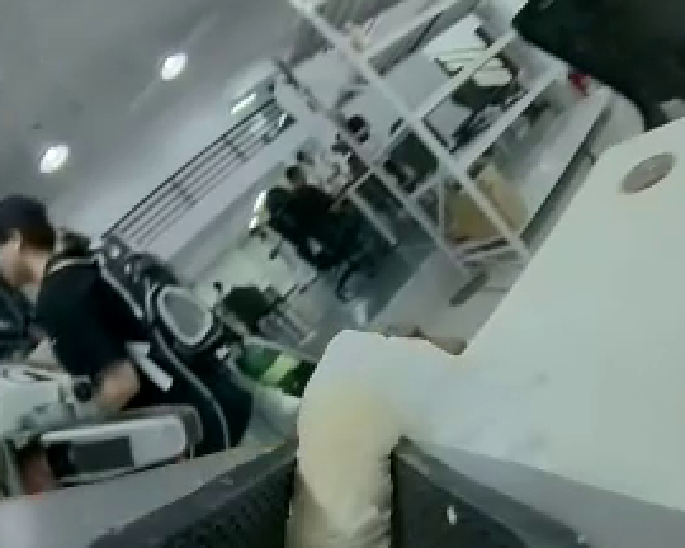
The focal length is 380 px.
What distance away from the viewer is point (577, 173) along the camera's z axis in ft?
7.230

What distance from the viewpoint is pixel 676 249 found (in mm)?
209

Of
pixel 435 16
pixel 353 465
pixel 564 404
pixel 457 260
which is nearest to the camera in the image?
pixel 353 465

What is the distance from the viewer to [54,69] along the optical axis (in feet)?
6.897

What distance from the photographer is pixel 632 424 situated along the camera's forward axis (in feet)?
0.515

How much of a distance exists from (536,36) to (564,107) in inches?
108.80

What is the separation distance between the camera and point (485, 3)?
9.122 ft

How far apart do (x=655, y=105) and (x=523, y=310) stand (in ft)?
2.675

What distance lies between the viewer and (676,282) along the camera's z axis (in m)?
0.193

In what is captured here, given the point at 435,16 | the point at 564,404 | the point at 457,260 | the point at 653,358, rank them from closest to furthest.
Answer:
the point at 653,358 < the point at 564,404 < the point at 435,16 < the point at 457,260

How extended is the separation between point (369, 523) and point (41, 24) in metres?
2.889

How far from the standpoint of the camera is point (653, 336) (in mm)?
183

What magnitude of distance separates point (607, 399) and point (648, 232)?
148mm

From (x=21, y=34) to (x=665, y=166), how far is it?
2.906 metres

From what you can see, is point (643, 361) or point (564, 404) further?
point (564, 404)

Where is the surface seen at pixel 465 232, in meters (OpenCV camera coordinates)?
(0.772, -0.260, 2.329)

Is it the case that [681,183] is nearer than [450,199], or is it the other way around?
[681,183]

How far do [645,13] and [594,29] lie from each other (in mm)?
119

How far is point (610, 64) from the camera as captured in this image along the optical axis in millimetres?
697

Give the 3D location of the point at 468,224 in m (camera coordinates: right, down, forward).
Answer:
(0.762, -0.297, 2.247)

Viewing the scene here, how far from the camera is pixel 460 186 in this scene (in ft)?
6.892

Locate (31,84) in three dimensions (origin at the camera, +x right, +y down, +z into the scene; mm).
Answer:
(-2164, -1289, 2056)
